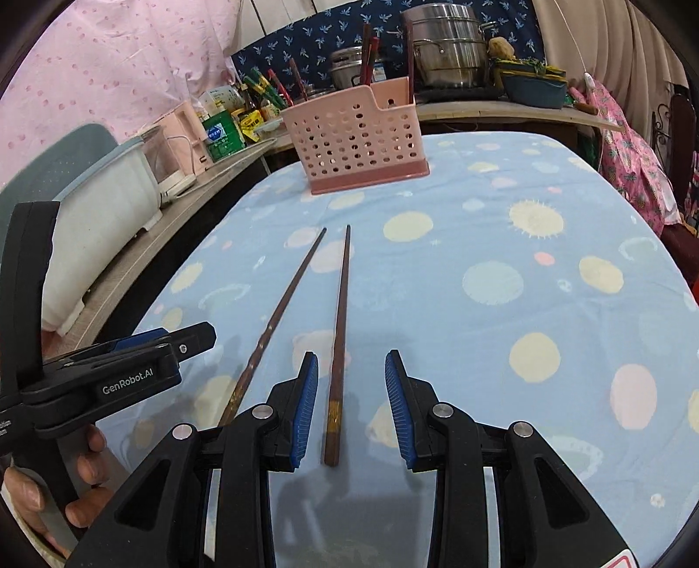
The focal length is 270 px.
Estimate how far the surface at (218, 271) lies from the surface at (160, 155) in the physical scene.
0.585 meters
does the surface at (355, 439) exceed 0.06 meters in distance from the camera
yes
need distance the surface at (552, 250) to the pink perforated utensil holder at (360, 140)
0.272 meters
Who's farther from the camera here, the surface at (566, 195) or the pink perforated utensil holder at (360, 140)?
the pink perforated utensil holder at (360, 140)
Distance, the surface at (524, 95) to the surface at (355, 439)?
0.917 meters
